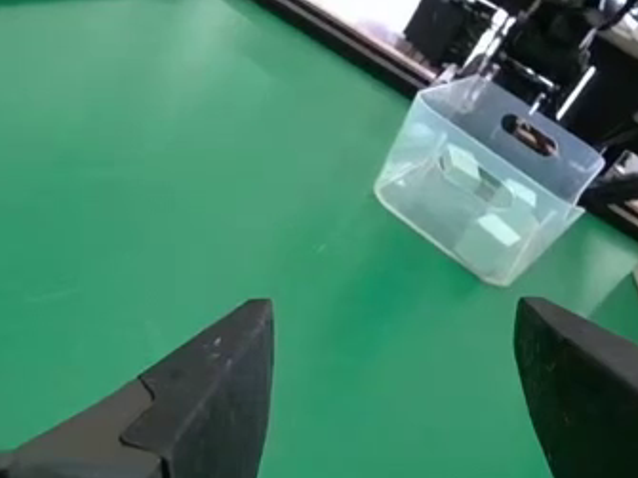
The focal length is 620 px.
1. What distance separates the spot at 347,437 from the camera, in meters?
Approximately 0.266 m.
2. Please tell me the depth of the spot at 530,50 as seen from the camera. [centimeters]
Approximately 62.6 cm.
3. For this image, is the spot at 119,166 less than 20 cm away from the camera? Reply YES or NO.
NO.
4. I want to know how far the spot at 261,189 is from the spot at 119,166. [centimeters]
Approximately 8.9 cm.
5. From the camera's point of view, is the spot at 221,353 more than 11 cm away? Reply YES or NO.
NO.
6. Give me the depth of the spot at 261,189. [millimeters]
Approximately 390 mm.
